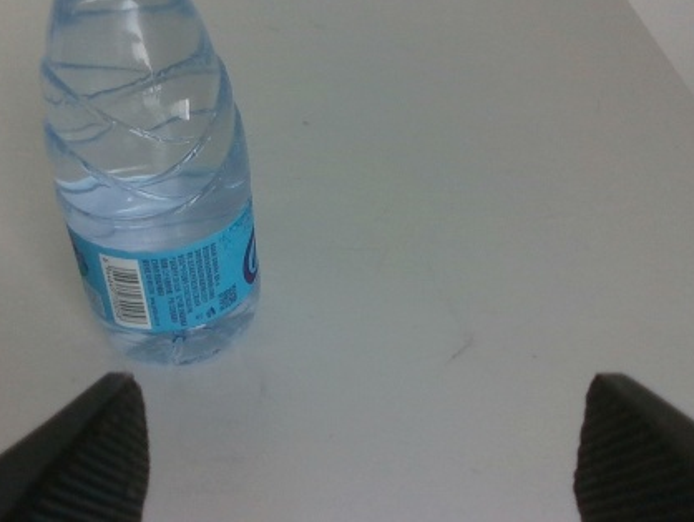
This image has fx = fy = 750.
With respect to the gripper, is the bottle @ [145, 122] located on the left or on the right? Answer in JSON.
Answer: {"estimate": "left"}
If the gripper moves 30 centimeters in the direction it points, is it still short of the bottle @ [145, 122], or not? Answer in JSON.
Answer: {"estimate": false}
